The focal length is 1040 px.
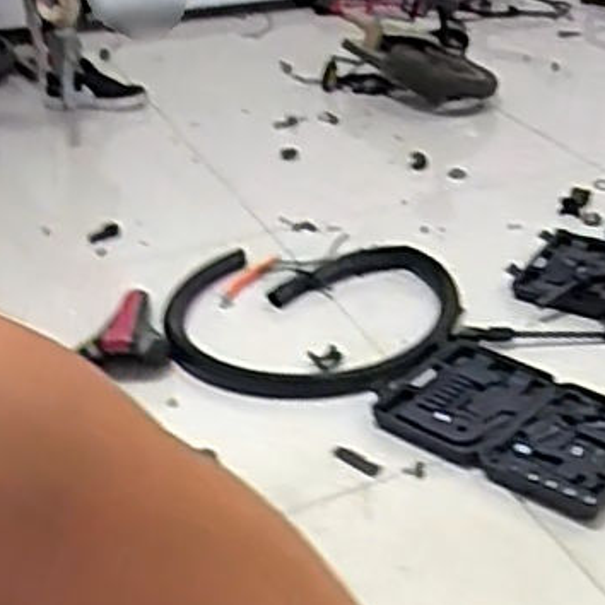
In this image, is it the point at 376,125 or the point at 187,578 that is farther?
the point at 376,125

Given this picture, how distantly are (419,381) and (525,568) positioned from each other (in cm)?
37.3

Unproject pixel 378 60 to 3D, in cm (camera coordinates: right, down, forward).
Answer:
(19.1, -59.9, 257.1)

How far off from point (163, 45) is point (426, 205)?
1.04 meters

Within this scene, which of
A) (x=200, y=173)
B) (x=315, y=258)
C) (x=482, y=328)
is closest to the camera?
(x=482, y=328)

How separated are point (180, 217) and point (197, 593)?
204.2cm

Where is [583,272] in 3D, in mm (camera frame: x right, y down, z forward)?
(489, -52, 1766)

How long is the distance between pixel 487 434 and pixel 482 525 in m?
0.18

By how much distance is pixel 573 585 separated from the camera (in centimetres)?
121.7

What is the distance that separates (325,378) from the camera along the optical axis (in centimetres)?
154.0

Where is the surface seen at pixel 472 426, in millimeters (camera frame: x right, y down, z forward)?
(242, 176, 1463)

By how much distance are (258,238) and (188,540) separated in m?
1.79

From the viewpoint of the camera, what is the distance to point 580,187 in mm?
2124

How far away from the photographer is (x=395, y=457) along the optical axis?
1424mm

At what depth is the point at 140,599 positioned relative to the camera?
314mm

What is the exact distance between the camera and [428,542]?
1.29 meters

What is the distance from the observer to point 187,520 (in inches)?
12.59

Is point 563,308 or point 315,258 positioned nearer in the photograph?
point 563,308

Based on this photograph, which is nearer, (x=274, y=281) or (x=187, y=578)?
(x=187, y=578)

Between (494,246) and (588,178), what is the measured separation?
35.5 centimetres

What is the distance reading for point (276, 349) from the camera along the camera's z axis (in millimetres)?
1716

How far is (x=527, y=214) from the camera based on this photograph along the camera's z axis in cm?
206.3

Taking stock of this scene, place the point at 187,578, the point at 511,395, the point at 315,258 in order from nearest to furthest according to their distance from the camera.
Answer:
the point at 187,578 → the point at 511,395 → the point at 315,258
